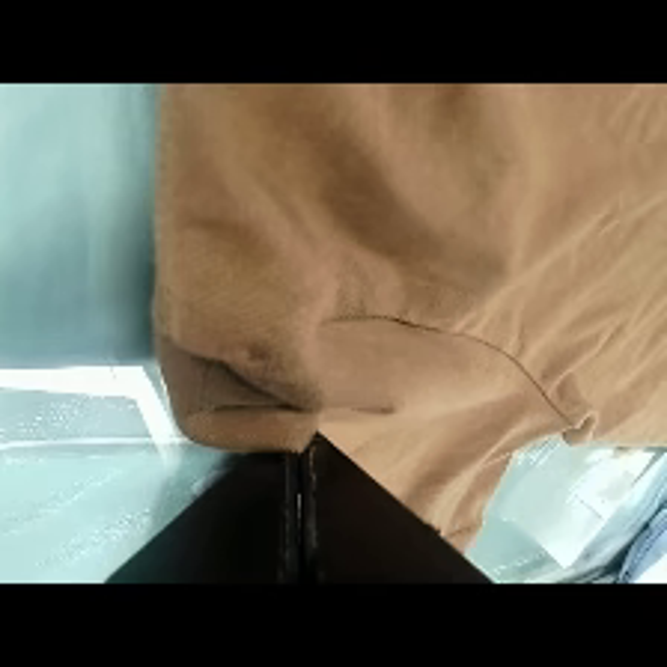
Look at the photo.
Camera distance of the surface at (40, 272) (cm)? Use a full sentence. The camera is separated from the surface at (40, 272) by 13 cm.
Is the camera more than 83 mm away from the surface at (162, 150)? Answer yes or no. Yes.
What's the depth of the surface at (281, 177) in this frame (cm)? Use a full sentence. Looking through the camera, the surface at (281, 177) is about 14 cm away.
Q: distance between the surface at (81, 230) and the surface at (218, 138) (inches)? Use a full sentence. The distance from the surface at (81, 230) to the surface at (218, 138) is 1 in.
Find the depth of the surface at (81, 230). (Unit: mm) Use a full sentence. The surface at (81, 230) lies at roughly 125 mm from the camera.
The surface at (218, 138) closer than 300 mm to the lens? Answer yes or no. Yes.
